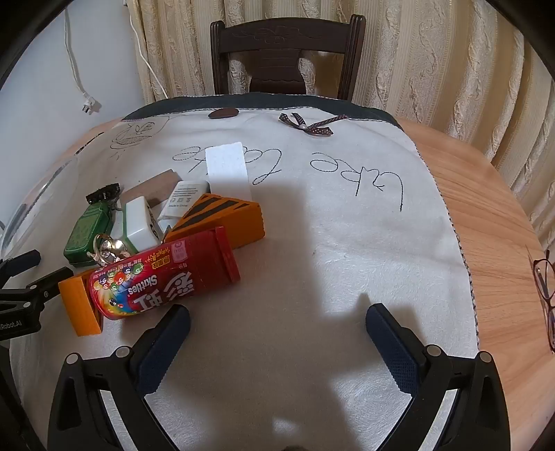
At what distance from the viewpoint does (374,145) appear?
221 millimetres

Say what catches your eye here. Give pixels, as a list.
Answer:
- green tin [88, 232]

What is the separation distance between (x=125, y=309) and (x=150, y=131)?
321 millimetres

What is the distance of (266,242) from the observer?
139 millimetres

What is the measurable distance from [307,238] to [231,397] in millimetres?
105

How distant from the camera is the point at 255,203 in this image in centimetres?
11.8

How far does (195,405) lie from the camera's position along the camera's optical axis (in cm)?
7.9

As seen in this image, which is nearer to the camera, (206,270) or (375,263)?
(206,270)

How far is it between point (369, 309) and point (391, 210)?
0.10 meters

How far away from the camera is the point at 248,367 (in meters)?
0.09

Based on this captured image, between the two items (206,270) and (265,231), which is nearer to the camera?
(206,270)

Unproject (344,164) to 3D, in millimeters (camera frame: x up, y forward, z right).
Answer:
(79, 193, 65)

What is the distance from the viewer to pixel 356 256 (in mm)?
130

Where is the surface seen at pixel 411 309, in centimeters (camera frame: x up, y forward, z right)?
(-3.9, 10.8, 8.1)

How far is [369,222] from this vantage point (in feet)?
0.49

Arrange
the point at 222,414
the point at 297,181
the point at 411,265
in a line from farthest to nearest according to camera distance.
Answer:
the point at 297,181 > the point at 411,265 > the point at 222,414

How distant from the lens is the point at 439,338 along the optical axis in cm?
9.4

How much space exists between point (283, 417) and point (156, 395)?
0.225ft
